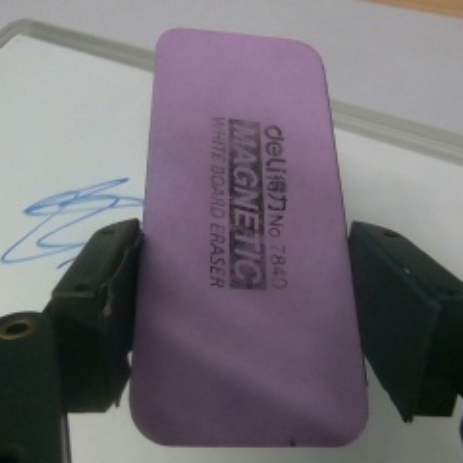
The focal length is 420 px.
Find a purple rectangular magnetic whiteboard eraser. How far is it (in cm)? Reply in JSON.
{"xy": [249, 365], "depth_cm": 8.4}
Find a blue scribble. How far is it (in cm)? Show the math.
Location: (74, 207)
Edges: (14, 263), (121, 177)
Span in pixels = √((121 − 14)² + (263 − 177)²) = 137 px
Actual span ≈ 7.4 cm
Distance = focal length × actual span / span in pixels = 420 × 7.4 / 137 = 22.7 cm
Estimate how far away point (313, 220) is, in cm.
9.6
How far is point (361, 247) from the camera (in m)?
0.089
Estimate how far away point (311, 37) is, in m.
0.284
